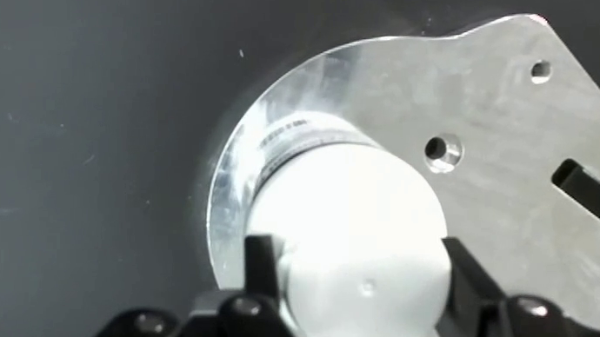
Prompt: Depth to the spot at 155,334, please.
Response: 4.4 inches

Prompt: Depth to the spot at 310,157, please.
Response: 6.8 inches

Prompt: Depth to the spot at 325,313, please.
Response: 6.1 inches

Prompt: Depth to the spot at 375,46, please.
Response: 9.6 inches

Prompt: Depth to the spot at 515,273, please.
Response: 10.6 inches

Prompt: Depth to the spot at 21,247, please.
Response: 10.1 inches

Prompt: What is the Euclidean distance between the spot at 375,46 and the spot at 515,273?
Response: 4.3 inches

